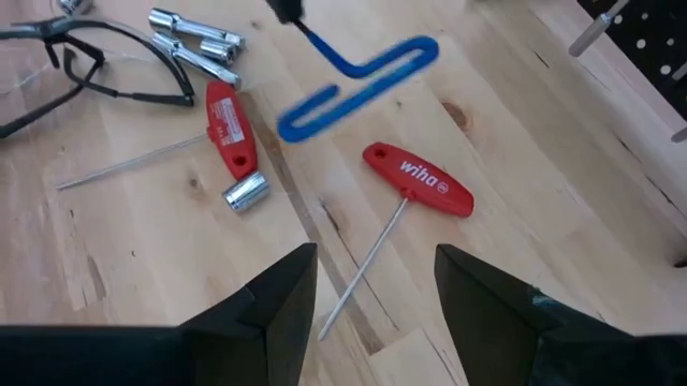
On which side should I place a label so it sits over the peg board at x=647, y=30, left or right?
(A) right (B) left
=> (A) right
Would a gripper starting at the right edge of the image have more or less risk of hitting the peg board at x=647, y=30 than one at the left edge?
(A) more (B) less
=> (A) more
